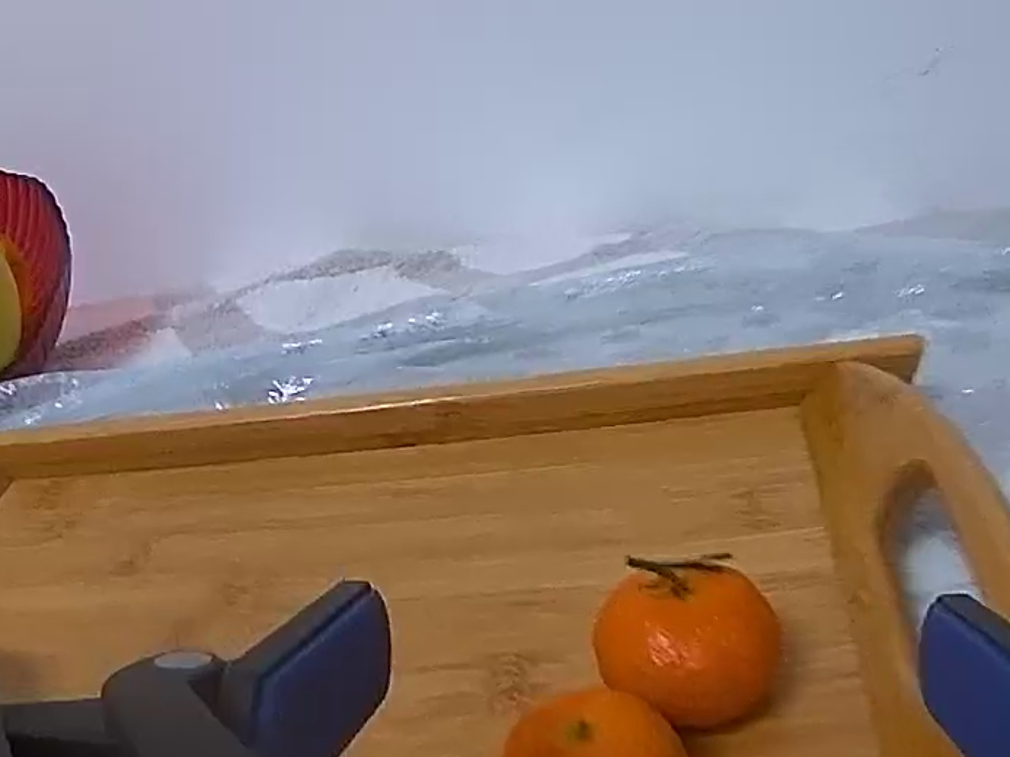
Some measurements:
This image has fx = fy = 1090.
The width across the tangerine at pixel (690, 636) works out to 0.041 meters.
The tangerine at pixel (690, 636) appears at a camera distance of 0.222 meters.
